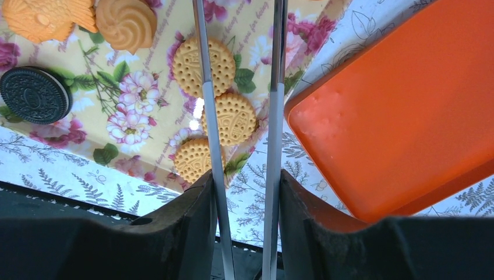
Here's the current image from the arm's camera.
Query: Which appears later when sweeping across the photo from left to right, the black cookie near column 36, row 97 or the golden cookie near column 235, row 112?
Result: The golden cookie
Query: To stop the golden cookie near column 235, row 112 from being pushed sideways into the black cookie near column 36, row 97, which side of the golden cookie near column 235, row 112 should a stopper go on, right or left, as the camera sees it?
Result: Left
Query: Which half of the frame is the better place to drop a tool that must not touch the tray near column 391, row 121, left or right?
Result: Left
